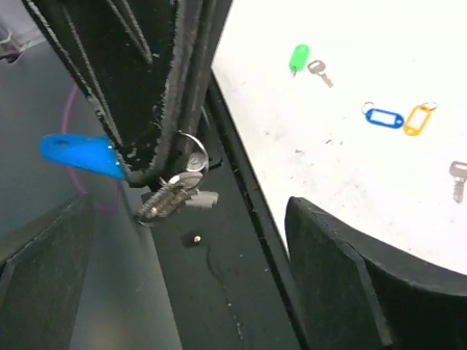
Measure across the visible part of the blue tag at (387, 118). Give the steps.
Real size ≈ 5.0 cm
Edges: (364, 113), (402, 122)
Size in the image = √((402 - 364)² + (122 - 113)²) = 39 px
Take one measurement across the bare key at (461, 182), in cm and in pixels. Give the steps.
Real size ≈ 5.1 cm
Edges: (461, 162), (461, 202)
Size in the image = 202 - 162 = 40 px
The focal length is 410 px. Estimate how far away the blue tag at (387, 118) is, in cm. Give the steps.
Depth = focal length · real size / size in the image = 410 · 5.0 / 39 = 52.6 cm
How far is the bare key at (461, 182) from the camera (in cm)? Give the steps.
Depth = focal length · real size / size in the image = 410 · 5.1 / 40 = 52.3 cm
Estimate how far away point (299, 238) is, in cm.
13.4
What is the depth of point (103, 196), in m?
0.585
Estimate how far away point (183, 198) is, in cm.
12.9
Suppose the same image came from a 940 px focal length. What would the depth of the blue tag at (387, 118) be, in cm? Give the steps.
Depth = focal length · real size / size in the image = 940 · 5.0 / 39 = 120.5 cm
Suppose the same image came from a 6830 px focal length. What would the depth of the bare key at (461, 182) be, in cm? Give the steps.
Depth = focal length · real size / size in the image = 6830 · 5.1 / 40 = 870.8 cm
